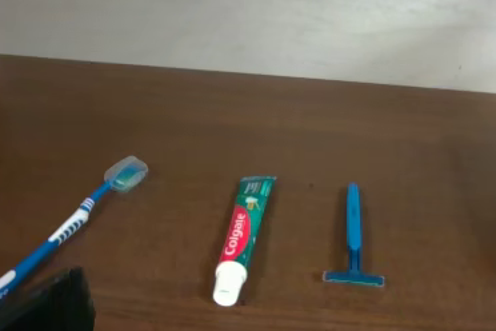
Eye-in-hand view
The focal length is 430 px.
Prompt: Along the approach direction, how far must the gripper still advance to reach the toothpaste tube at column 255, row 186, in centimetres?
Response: The toothpaste tube at column 255, row 186 is 25.0 cm ahead.

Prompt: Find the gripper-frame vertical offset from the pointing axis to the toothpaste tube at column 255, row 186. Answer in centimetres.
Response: The gripper should go 13.5 cm down.

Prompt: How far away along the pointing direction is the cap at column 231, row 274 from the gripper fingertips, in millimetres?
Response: 145 mm forward.

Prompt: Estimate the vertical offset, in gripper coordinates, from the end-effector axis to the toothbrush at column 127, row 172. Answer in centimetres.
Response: It's 13.1 cm down.

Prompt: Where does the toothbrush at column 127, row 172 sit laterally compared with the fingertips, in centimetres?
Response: About 16.1 cm left, I think.

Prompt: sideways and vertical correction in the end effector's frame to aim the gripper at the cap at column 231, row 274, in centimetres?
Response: It's 4.9 cm left and 13.7 cm down in the gripper's frame.

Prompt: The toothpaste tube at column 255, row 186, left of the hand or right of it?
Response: That's left.

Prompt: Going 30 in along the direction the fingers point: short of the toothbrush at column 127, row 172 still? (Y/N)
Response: N

